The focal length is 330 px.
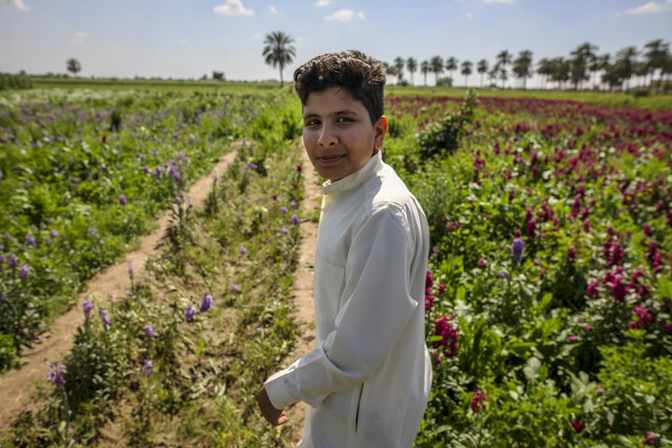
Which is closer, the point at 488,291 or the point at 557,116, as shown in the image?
the point at 488,291

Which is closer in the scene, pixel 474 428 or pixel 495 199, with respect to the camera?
pixel 474 428

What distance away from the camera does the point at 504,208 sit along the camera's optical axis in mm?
5090

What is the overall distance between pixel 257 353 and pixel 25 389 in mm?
1880

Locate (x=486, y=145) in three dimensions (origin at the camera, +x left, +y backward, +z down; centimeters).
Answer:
(-399, -878, -209)

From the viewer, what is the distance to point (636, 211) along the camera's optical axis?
5520 mm

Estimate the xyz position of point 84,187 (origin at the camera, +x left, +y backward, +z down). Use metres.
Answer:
(4.76, -6.27, -0.70)

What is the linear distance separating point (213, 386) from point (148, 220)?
364cm

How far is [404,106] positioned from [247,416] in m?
20.5

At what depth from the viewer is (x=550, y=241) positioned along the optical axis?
4559 millimetres

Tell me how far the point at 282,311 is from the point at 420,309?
2.60m

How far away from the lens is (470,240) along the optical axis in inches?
182

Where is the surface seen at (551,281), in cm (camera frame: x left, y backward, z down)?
(-256, -395, 68)

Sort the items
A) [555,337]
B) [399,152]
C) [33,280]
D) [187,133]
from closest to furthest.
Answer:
[555,337] < [33,280] < [399,152] < [187,133]

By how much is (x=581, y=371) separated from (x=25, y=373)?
484 cm

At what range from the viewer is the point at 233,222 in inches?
223

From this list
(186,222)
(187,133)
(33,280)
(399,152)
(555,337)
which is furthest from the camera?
(187,133)

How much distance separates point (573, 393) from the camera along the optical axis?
2537 millimetres

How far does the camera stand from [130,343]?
3.16m

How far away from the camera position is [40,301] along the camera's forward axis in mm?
3574

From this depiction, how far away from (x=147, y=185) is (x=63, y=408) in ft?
16.6

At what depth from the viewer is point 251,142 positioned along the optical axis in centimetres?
1123

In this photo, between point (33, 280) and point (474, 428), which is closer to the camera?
point (474, 428)
